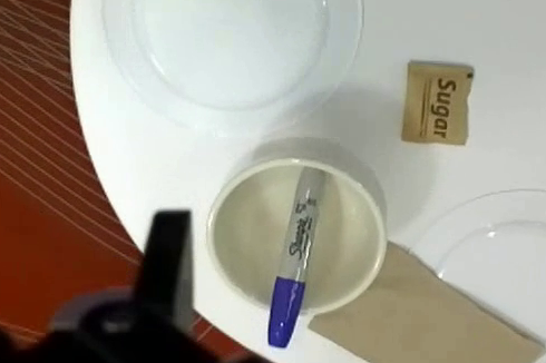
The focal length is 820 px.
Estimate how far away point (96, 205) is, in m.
0.941
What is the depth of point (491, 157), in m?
0.618
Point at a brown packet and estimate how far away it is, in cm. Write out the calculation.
Location: (441, 82)
Endpoints: (433, 142), (440, 64)
Size in pixels = sqrt((440 - 433)^2 + (142 - 64)^2) = 78 px
Real size ≈ 5.9 cm
Depth = focal length * real size / size in pixels = 820 * 5.9 / 78 = 62.0 cm
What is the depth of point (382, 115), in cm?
61.0
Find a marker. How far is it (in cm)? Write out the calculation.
Location: (288, 294)
Endpoints: (277, 346), (312, 168)
Size in pixels = sqrt((312 - 277)^2 + (346 - 168)^2) = 181 px
Real size ≈ 14.0 cm
Depth = focal length * real size / size in pixels = 820 * 14.0 / 181 = 63.4 cm
